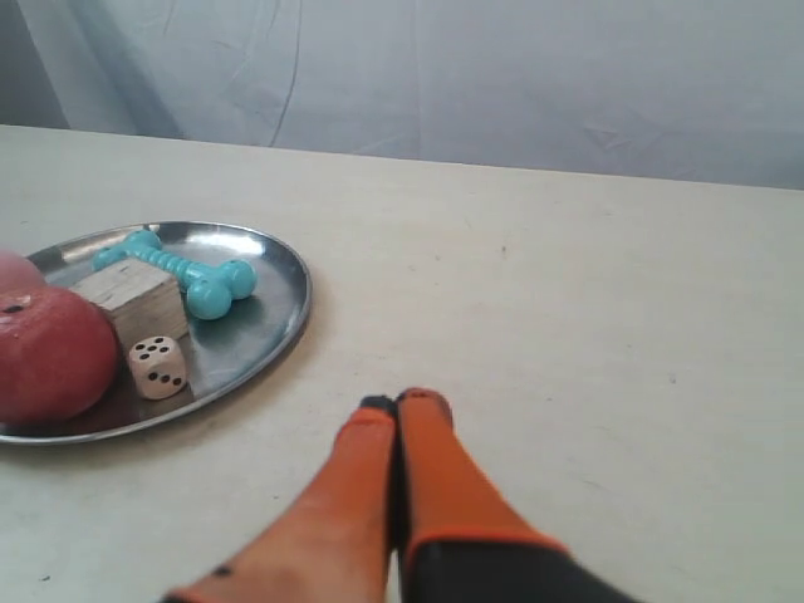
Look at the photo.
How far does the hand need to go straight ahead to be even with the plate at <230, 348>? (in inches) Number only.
11.2
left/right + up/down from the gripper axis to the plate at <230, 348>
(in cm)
11.3 left and 12.3 down
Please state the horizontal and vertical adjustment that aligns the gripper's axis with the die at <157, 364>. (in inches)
5.6 left and 4.3 down
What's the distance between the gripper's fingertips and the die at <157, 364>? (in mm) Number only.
295
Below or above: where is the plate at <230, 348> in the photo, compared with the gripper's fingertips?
above
